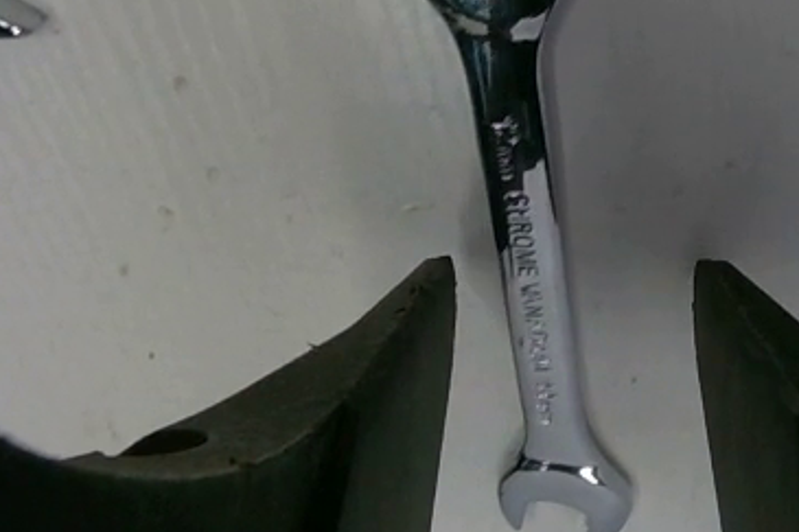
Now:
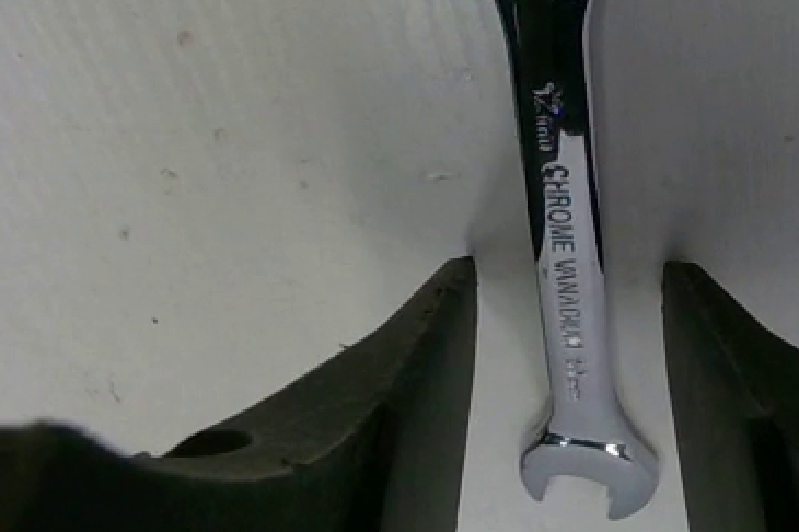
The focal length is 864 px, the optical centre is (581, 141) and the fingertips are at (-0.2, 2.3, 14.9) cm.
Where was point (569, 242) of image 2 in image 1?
[533, 267]
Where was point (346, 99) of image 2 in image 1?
[327, 136]
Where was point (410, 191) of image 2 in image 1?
[386, 222]
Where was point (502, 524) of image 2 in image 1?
out of view
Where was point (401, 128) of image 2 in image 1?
[377, 162]
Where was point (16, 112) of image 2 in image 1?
[26, 156]
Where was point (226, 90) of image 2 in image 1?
[218, 131]
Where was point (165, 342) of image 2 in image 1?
[160, 376]
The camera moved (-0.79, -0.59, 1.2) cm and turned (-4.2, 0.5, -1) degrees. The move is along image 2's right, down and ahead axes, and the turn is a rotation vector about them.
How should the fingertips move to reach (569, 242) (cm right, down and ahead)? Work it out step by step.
In image 1: (533, 267)
Lens distortion: small
Corrected for the turn = (533, 267) rotated by (4.2, -0.5, 1) degrees = (524, 202)
Parallax in x = 524 - 569 = -45 px
Pixels from centre = 524 - 581 = -57 px
Depth = (focal length * move right - pixels from centre * move ahead) / parallax = (864 * (-0.79) - (-57) * 1.2) / (-45) = (-682.56 - (-68.4)) / (-45) = -614.16 / (-45) = 13.6 cm
Right of the camera = (x - centre x) * depth / focal length = (569 - 581) * 13.6 / 864 = -0.2 cm
Down from the camera = (y - centre y) * depth / focal length = (242 - 141) * 13.6 / 864 = 1.6 cm
Offset = (right, down, depth) - fingertips = (-0.2, 1.6, 13.6) - (-0.2, 2.3, 14.9) = (0.0, -0.7, -1.3) cm
Between the fingers? maybe
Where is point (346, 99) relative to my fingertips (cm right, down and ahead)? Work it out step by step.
In image 1: (327, 136)
Lens distortion: small
Corrected for the turn = (327, 136) rotated by (4.2, -0.5, 1) degrees = (319, 68)
Parallax in y = 68 - 99 = -31 px
Pixels from centre = 68 - 141 = -73 px
Depth = (focal length * move down - pixels from centre * move ahead) / parallax = (864 * (-0.59) - (-73) * 1.2) / (-31) = (-509.76 - (-87.6)) / (-31) = -422.16 / (-31) = 13.6 cm
Right of the camera = (x - centre x) * depth / focal length = (346 - 581) * 13.6 / 864 = -3.7 cm
Down from the camera = (y - centre y) * depth / focal length = (99 - 141) * 13.6 / 864 = -0.7 cm
Offset = (right, down, depth) - fingertips = (-3.7, -0.7, 13.6) - (-0.2, 2.3, 14.9) = (-3.5, -3.0, -1.3) cm
Between the fingers? no
